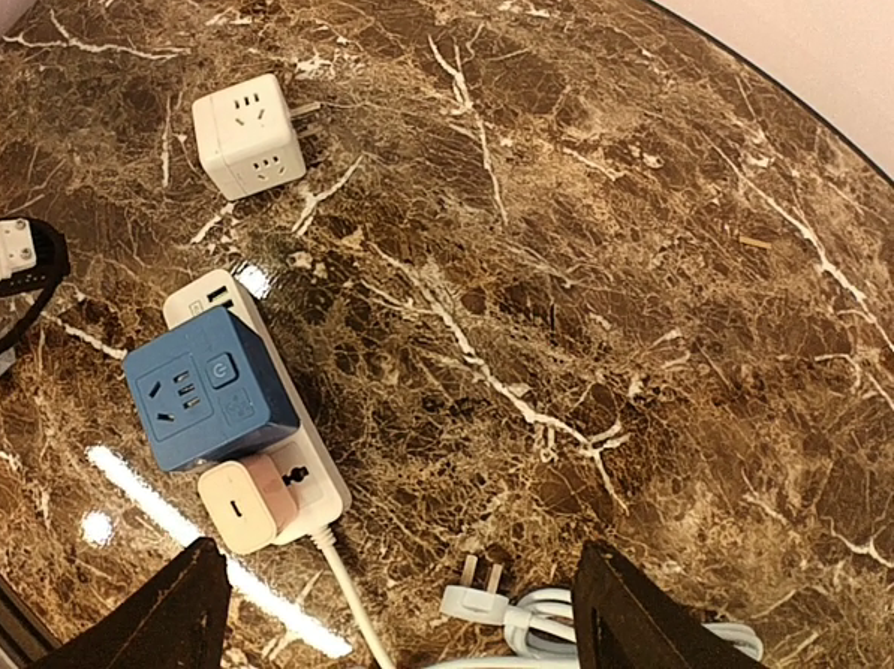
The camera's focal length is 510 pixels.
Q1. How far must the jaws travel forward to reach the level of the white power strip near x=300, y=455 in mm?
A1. 140 mm

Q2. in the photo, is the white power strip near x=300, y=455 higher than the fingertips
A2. yes

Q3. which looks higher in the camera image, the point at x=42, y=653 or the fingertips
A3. the fingertips

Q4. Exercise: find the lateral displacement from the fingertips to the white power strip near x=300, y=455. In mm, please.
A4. 54 mm left

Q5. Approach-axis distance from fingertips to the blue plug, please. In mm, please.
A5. 108 mm

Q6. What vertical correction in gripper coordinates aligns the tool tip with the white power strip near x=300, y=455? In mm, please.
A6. 94 mm down

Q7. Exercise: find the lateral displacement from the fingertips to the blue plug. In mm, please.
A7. 81 mm left

